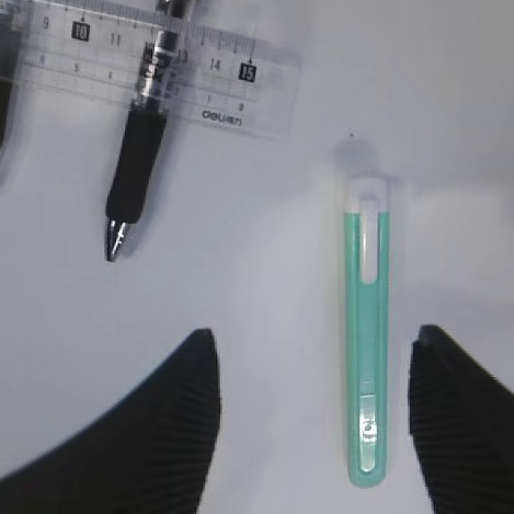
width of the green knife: 15 millimetres
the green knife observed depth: 196 millimetres
